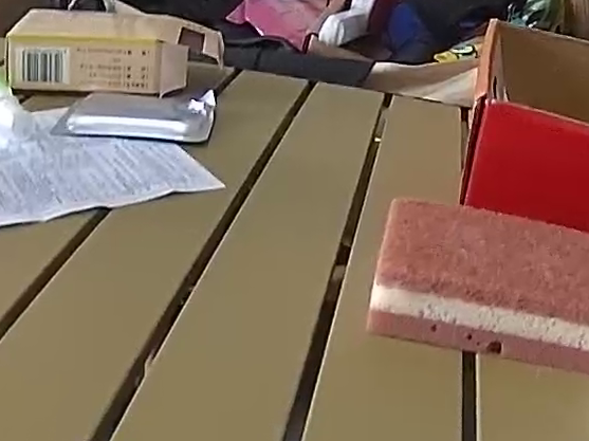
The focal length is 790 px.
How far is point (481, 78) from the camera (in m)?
0.418
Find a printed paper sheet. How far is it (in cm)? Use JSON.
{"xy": [30, 187], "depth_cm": 38.3}
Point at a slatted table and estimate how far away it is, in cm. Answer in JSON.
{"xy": [8, 356], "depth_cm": 27.0}
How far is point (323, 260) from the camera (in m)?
0.368
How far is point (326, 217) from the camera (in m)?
0.408
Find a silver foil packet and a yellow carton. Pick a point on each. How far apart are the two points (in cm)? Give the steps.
Silver foil packet: pixel (141, 121), depth ≈ 46.3 cm
Yellow carton: pixel (109, 55), depth ≈ 50.1 cm
Gap in the image plane ≈ 6.4 cm
Depth gap = 50.1 - 46.3 = 3.8 cm
Distance = sqrt(gap in the image plane^2 + depth gap^2) = sqrt(6.4^2 + 3.8^2) = 7.4 cm
